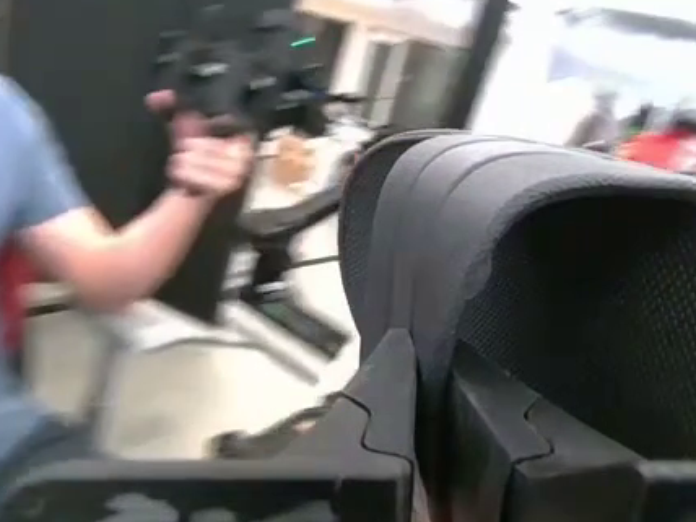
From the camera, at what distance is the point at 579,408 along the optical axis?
0.465 feet

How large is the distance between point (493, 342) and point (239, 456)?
0.477 metres

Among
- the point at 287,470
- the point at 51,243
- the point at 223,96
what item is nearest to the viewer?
the point at 287,470

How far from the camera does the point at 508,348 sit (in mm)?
150

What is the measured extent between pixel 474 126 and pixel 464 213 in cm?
57.3

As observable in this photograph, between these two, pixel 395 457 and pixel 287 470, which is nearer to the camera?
pixel 287 470

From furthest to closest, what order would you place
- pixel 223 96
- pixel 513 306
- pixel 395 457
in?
1. pixel 223 96
2. pixel 513 306
3. pixel 395 457

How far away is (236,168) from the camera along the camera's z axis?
21.68 inches

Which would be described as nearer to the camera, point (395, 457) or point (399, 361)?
point (395, 457)

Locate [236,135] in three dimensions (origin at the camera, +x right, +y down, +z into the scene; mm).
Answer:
(-112, -126, 539)

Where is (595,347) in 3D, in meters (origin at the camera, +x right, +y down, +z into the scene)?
(0.067, 0.023, 0.139)

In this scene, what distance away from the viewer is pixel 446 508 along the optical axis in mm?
88

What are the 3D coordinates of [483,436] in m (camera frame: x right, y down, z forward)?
(0.018, 0.023, 0.068)

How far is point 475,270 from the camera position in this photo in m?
0.084

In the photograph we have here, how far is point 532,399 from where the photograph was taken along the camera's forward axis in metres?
0.072

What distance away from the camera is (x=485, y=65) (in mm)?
598

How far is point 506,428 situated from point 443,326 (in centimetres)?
2.6

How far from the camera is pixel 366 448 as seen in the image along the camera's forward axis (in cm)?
6.0

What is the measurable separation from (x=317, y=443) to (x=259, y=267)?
31.55 inches

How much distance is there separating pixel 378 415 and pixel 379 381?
0.038 ft

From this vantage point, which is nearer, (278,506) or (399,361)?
(278,506)

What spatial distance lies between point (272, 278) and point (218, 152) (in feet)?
1.165

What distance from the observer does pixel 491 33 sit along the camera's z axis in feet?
1.920
